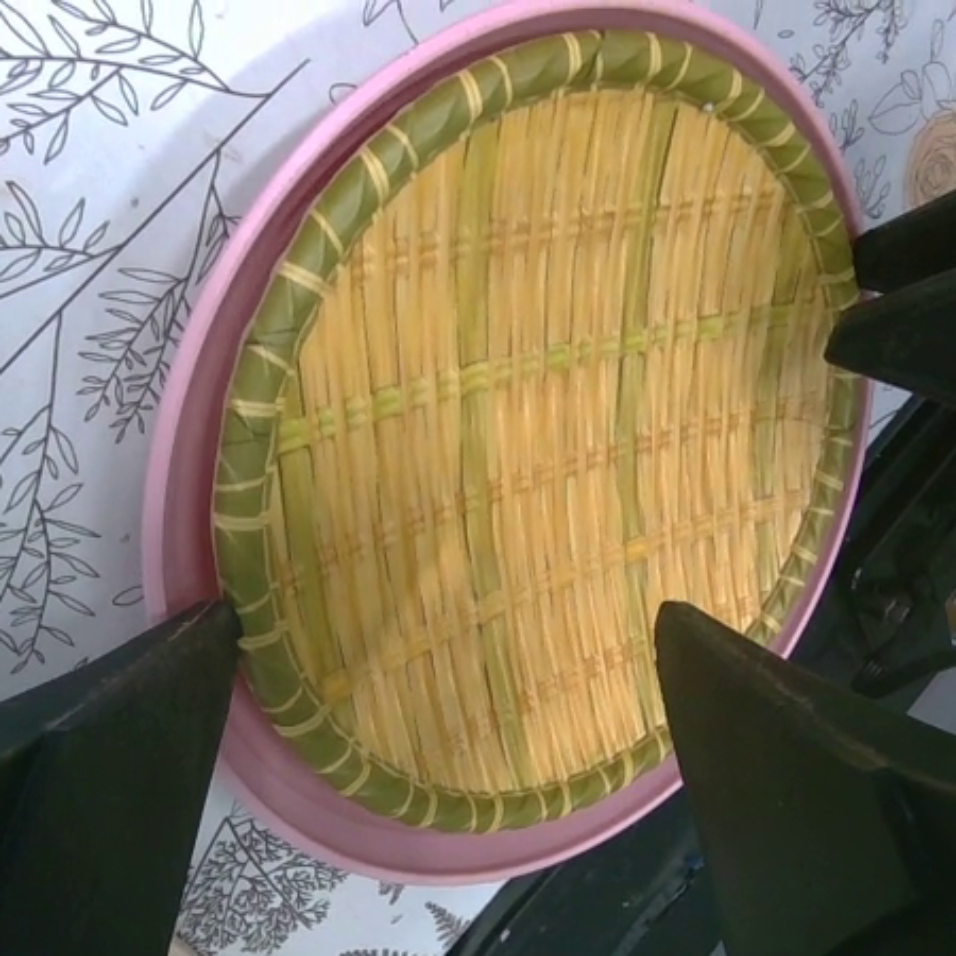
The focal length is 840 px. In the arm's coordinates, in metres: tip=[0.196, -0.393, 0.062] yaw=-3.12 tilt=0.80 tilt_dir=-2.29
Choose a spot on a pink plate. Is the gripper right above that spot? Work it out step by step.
Pink plate: at (285, 795)
Where the gripper would land: (373, 574)
Error right in the picture ≈ -0.024 m
Error up in the picture ≈ -0.040 m
Picture right, in the arm's axes = (cos(yaw), sin(yaw)) = (cos(-3.12), sin(-3.12)) = (-1.000, -0.022)
Picture up, in the arm's axes = (-sin(yaw), cos(yaw)) = (0.022, -1.000)
Move = error right · picture right + error up · picture up = -0.024 · (-1.000, -0.022) + (-0.040) · (0.022, -1.000) = (0.023, 0.041) m
Target = tip + move = (0.196, -0.393) + (0.023, 0.041) = (0.219, -0.352) m
Distance to move = √(0.023² + 0.041²) = 0.047 m
Lined up (within 0.02 m)? 0.047 ≥ 0.02, so no
